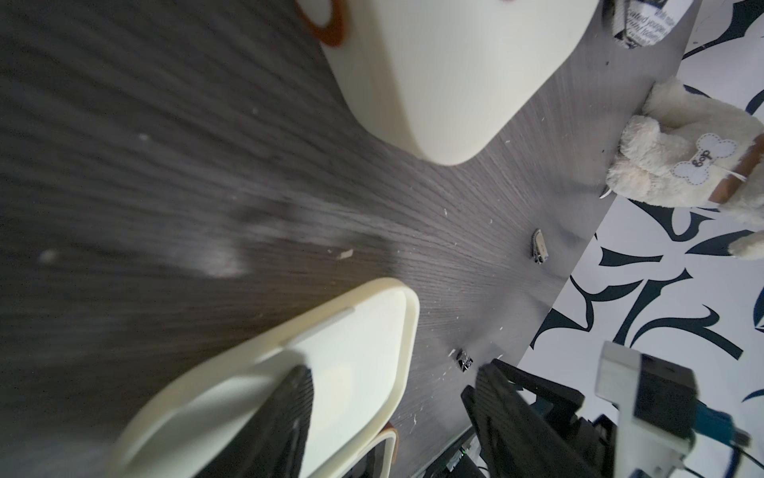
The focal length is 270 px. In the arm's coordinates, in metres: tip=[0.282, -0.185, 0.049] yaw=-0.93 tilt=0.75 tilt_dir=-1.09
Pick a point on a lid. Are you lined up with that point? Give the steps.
Lid: at (351, 339)
Going straight down, the gripper lands at: (348, 336)
Gap right in the image ≈ 0.001 m
Gap up in the image ≈ -0.003 m
Image right, in the arm's axes = (cos(yaw), sin(yaw)) = (cos(-0.93), sin(-0.93)) = (0.598, -0.802)
Image up, in the arm's axes = (-sin(yaw), cos(yaw)) = (0.802, 0.598)
Move = gap right * image right + gap up * image up = 0.001 * (0.598, -0.802) + (-0.003) * (0.802, 0.598) = (-0.002, -0.003) m
Goal = tip + move = (0.282, -0.185) + (-0.002, -0.003) = (0.280, -0.188) m
Length of the move = sqrt((-0.002)^2 + (-0.003)^2) = 0.004 m
Lined up (within 0.02 m)? 0.004 < 0.02, so yes
